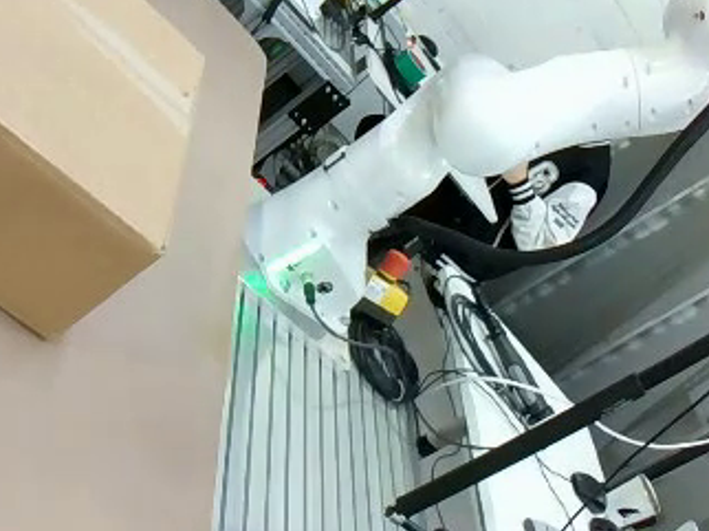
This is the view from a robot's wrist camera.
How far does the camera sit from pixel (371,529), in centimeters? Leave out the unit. 90.9
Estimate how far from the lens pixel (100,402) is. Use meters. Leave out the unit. 0.460
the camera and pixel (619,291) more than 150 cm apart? yes
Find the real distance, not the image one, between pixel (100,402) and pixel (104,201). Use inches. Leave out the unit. 5.2
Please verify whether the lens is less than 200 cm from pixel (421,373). yes
